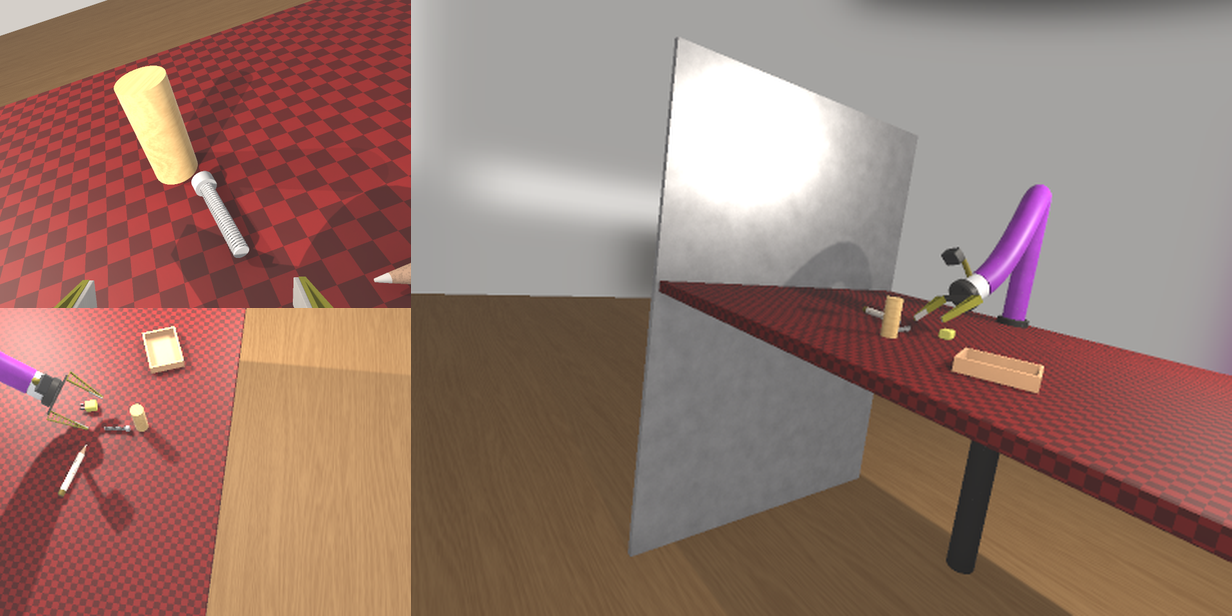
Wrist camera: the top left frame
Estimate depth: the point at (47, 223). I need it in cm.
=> 24.0 cm.
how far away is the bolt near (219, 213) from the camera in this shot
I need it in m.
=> 0.194 m.
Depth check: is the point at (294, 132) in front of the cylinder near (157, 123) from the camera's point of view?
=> No.
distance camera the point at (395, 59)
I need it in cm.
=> 28.9 cm.
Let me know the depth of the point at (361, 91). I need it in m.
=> 0.267 m.
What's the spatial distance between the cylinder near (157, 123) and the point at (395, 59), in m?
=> 0.229 m.
